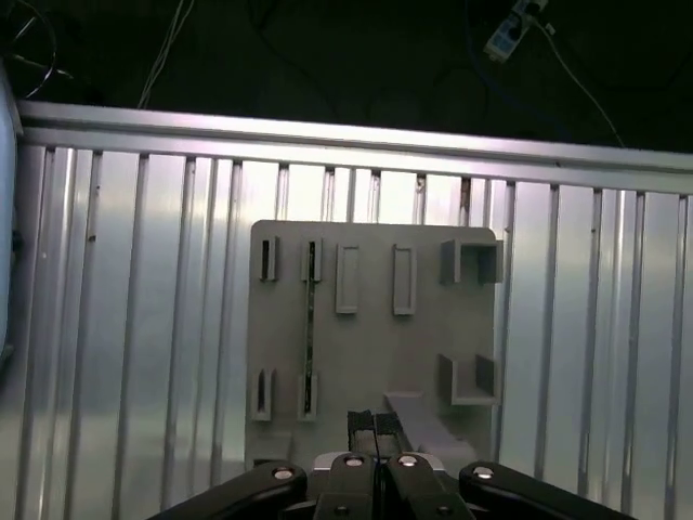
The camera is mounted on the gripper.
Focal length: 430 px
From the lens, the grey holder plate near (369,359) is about 14.2 inches away.
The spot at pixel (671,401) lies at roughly 14.8 inches from the camera.
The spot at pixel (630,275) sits 14.9 inches from the camera.
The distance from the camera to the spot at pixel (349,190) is 14.7 inches.
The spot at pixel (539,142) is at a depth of 14.9 inches.
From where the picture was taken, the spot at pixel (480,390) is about 13.5 inches away.
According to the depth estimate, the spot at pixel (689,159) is 14.9 inches from the camera.
